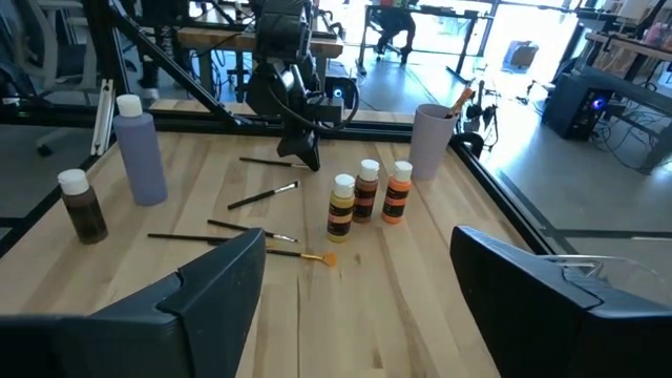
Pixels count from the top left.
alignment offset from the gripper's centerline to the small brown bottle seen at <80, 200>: Left by 32.2 centimeters, then down by 10.6 centimeters.
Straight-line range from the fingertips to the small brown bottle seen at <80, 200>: 44.2 centimeters.
